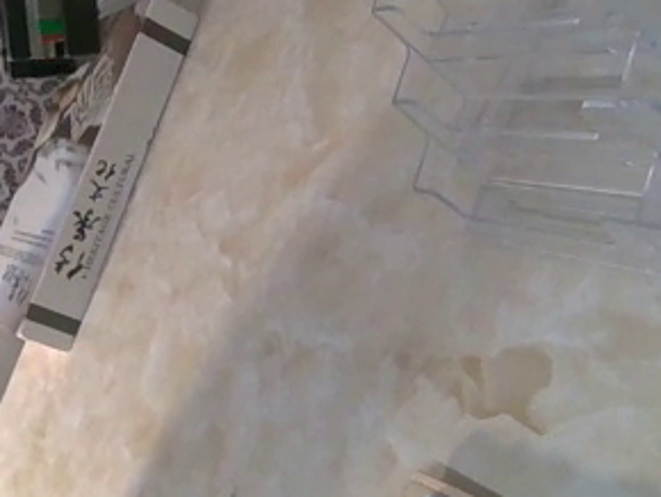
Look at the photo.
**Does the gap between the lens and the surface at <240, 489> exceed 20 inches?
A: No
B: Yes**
A

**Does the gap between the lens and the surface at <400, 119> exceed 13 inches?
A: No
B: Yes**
B

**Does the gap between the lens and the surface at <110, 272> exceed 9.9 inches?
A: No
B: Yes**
B

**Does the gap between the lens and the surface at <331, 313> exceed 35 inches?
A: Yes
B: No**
B

